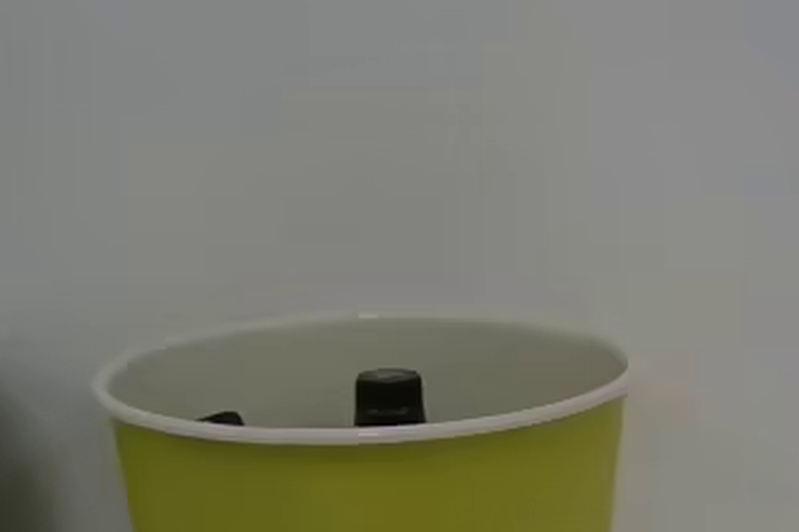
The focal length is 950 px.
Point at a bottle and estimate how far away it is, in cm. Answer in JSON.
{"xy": [379, 400], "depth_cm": 40.0}
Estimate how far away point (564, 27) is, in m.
0.431
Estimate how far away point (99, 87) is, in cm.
44.6
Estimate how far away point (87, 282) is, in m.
0.470
